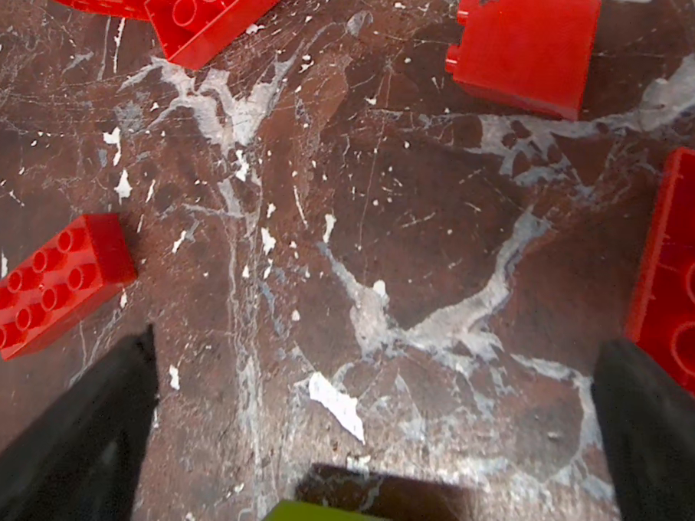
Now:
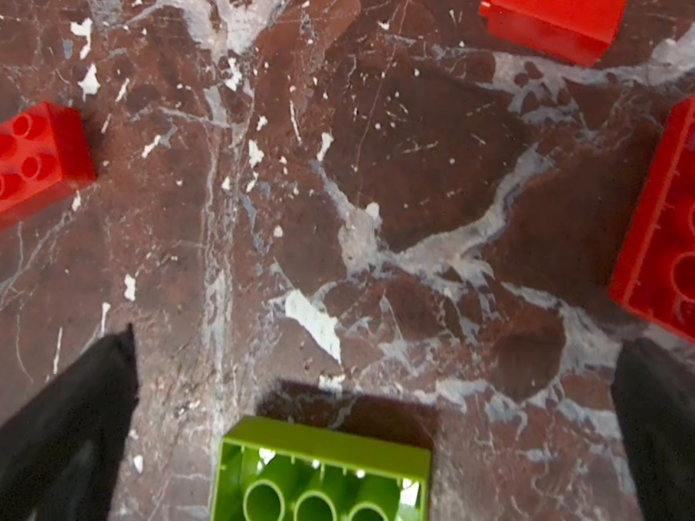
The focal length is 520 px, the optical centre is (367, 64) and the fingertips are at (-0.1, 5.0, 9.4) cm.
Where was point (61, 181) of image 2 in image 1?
[104, 285]
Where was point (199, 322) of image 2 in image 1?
[235, 408]
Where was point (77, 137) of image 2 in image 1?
[117, 240]
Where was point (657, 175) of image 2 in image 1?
[651, 236]
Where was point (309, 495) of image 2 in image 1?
out of view
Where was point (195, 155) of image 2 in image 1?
[217, 246]
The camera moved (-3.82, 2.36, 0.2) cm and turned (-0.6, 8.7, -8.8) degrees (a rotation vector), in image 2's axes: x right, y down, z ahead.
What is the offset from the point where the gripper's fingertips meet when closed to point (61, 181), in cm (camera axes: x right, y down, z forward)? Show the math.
Same point in image 1: (104, 285)
Lens distortion: small
Corrected for the turn = (104, 285) rotated by (0.6, -8.7, 8.8) degrees = (-38, 247)
Disparity in x = -38 - 61 = -99 px
Pixels from centre = -38 - 367 = -405 px
Depth = (focal length × move right - pixels from centre × move ahead) / disparity = (520 × (-3.82) - (-405) × 0.2) / (-99) = (-1986.4 - (-81)) / (-99) = -1905.4 / (-99) = 19.2 cm
Right of the camera ≈ -11.2 cm
Down from the camera ≈ 4.1 cm
Offset = (right, down, depth) - fingertips = (-11.2, 4.1, 19.2) - (-0.1, 5.0, 9.4) = (-11.1, -0.9, 9.8) cm
Between the fingers? no
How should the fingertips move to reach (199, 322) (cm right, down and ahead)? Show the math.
Same point in image 1: (235, 408)
Lens distortion: small
Corrected for the turn = (235, 408) rotated by (0.6, -8.7, 8.8) degrees = (94, 389)
Disparity in x = 94 - 199 = -105 px
Pixels from centre = 94 - 367 = -273 px
Depth = (focal length × move right - pixels from centre × move ahead) / disparity = (520 × (-3.82) - (-273) × 0.2) / (-105) = (-1986.4 - (-54.6)) / (-105) = -1931.8 / (-105) = 18.4 cm
Right of the camera ≈ -6.0 cm
Down from the camera ≈ 8.6 cm
Offset = (right, down, depth) - fingertips = (-6.0, 8.6, 18.4) - (-0.1, 5.0, 9.4) = (-5.9, 3.6, 9.0) cm
Between the fingers? no
